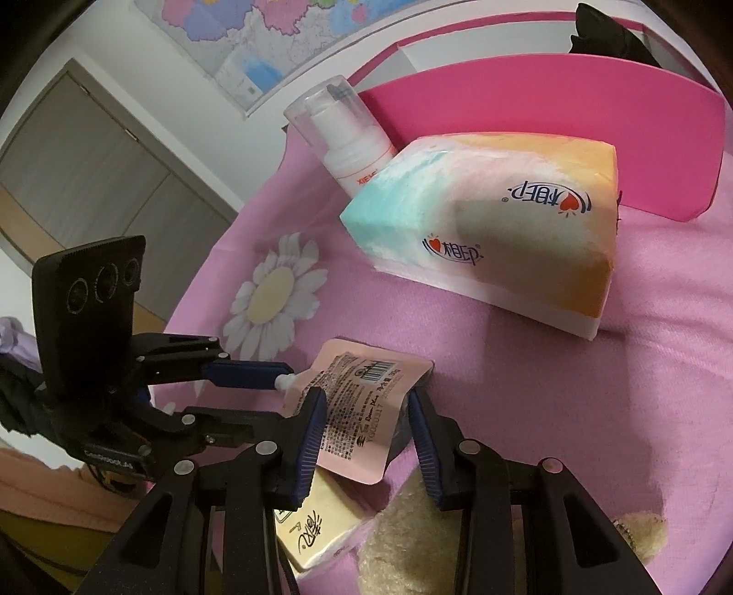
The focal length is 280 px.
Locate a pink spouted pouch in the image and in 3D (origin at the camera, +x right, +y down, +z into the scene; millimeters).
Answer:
(362, 403), at (-3, 35, 120)

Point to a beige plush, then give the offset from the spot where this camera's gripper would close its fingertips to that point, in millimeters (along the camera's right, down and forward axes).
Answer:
(412, 540), offset (12, 29, -63)

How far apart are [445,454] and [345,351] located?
9.4cm

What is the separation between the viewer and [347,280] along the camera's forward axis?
19.7cm

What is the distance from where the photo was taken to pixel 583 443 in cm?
8.0

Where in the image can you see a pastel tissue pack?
[495,229]

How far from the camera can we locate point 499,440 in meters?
0.101

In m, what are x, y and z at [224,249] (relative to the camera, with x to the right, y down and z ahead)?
(-0.229, -0.116, 0.398)

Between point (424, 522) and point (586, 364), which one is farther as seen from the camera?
point (586, 364)

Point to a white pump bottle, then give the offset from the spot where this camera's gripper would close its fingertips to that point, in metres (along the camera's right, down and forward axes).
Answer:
[348, 137], offset (-0.012, -0.142, 0.007)

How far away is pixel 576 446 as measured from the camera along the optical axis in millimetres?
81

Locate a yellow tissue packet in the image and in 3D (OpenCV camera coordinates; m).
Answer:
[316, 527], at (-0.022, 0.087, 0.096)

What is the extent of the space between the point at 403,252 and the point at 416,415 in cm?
7.4

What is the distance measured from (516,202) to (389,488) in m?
0.129

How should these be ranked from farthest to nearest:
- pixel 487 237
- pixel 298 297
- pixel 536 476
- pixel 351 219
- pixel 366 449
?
pixel 298 297 > pixel 351 219 > pixel 366 449 > pixel 487 237 > pixel 536 476

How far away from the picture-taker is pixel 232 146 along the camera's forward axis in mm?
764

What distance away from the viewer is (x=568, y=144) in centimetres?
8.3

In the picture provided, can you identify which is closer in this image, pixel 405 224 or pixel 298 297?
pixel 405 224

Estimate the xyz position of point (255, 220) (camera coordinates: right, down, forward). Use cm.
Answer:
(-16.8, -15.1, 37.7)

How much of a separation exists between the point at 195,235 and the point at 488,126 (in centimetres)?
142.5

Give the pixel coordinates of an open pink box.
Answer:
[549, 101]

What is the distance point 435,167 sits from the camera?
11.2cm

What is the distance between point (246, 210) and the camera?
44.0 centimetres
